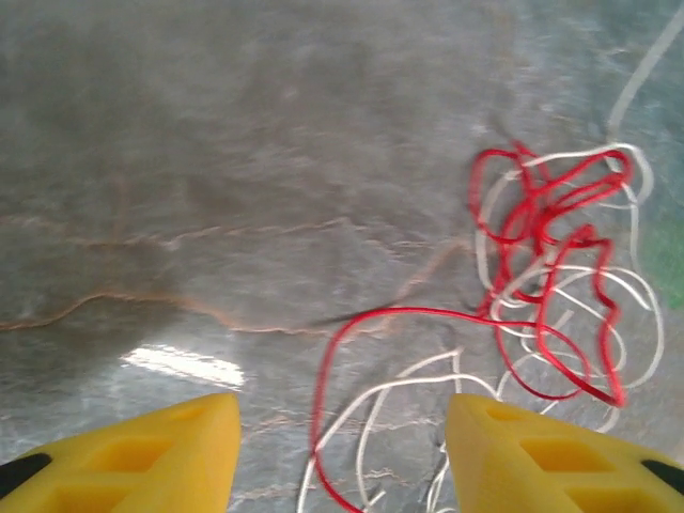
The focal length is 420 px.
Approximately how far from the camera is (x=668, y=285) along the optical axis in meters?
0.31

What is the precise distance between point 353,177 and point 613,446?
3.45 inches

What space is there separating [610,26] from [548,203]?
0.07m

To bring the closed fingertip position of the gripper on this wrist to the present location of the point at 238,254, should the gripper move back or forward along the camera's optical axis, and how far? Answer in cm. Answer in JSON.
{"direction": "forward", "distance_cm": 1.8}

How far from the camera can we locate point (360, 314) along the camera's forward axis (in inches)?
5.62

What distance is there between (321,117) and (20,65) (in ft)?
0.21

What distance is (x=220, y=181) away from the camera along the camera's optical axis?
0.10 m

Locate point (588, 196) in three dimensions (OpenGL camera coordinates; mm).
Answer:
(121, 30, -201)

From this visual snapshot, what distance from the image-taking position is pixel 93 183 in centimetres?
8.8

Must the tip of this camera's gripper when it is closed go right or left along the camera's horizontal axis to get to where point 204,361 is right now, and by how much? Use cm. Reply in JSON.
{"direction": "left", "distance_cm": 3.8}

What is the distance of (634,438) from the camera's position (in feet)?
1.27

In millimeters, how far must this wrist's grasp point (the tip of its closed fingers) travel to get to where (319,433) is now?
63

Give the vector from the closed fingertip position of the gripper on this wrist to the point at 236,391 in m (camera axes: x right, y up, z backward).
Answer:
(-0.031, -0.005, -0.031)

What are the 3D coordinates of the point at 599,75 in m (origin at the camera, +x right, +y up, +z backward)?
(0.111, 0.077, -0.176)

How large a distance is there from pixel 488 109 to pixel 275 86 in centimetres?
8.2

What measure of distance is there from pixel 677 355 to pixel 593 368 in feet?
0.57

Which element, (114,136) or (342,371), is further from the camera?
(342,371)

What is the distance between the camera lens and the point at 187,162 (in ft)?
0.32

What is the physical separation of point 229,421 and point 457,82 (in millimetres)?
119

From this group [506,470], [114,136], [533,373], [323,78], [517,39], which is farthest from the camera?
[533,373]

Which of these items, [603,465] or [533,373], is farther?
[533,373]

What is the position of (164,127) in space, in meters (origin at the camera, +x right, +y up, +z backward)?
(-0.038, 0.029, -0.092)

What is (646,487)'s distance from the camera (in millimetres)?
57

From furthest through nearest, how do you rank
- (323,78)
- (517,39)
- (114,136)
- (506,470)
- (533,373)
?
(533,373)
(517,39)
(323,78)
(114,136)
(506,470)

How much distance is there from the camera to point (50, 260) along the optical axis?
88 mm

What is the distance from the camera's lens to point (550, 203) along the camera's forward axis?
0.608ft

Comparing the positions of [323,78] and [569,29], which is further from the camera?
[569,29]
